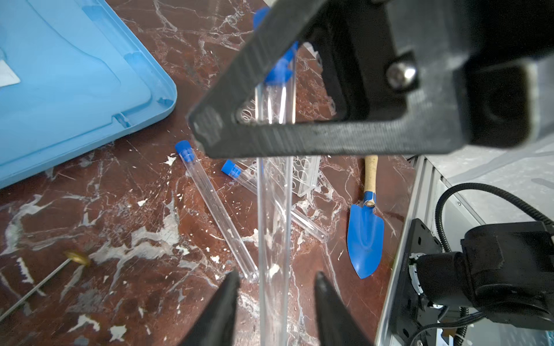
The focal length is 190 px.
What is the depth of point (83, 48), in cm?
21.6
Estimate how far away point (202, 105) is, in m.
0.062
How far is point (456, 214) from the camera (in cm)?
44.9
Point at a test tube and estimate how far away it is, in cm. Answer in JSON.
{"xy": [183, 148], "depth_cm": 22.0}
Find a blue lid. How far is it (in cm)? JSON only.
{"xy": [229, 168], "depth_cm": 23.0}
